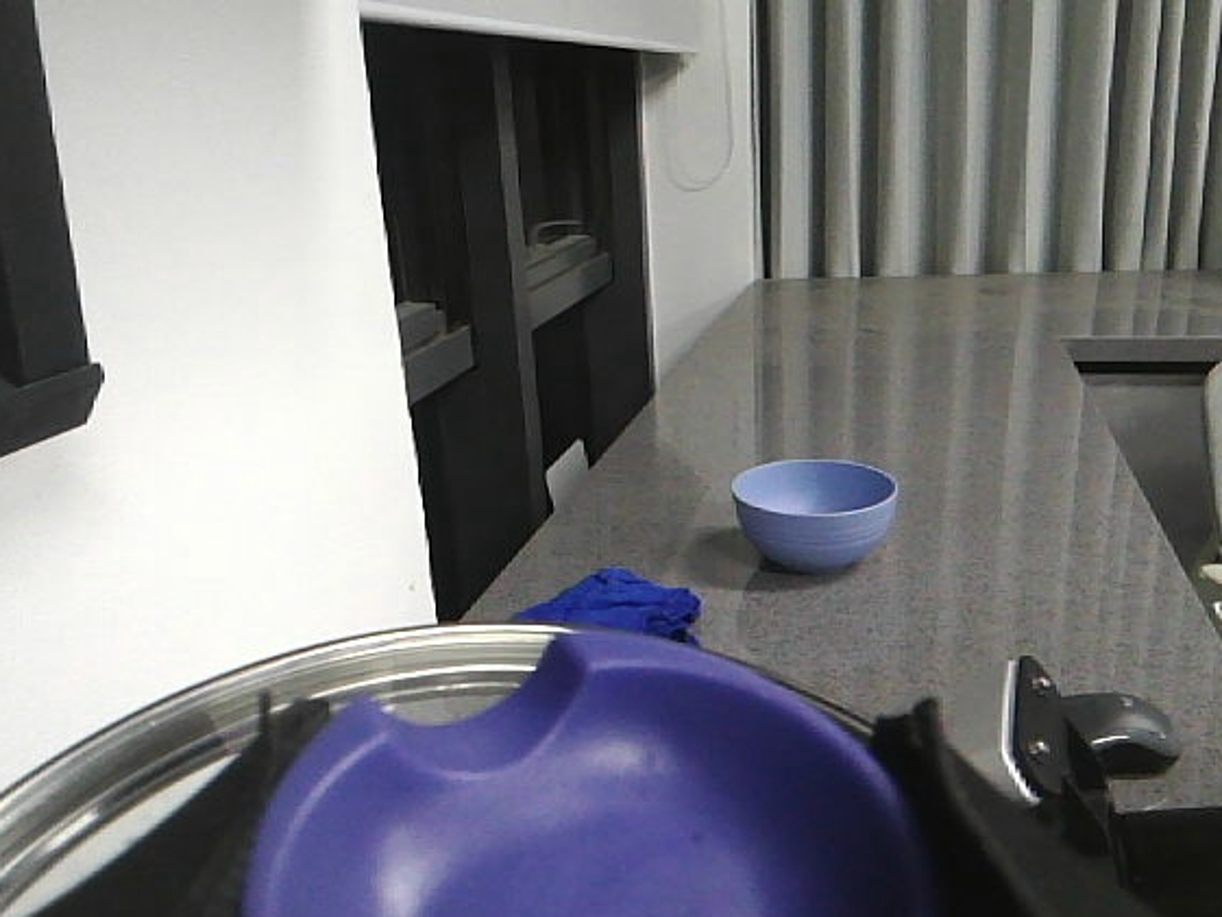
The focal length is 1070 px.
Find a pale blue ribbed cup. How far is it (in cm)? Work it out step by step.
Pixel: (813, 517)
Endpoints: (737, 516), (894, 516)
Span in the image = 894 − 737 = 157 px
Physical span ≈ 13.5 cm
Distance from the camera = focal length × physical span ÷ span in the image = 1070 × 13.5 ÷ 157 = 92.0 cm
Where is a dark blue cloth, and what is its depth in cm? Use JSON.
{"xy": [611, 597], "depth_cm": 86.6}
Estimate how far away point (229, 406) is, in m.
0.598
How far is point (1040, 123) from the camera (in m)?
2.328
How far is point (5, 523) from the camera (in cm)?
45.1
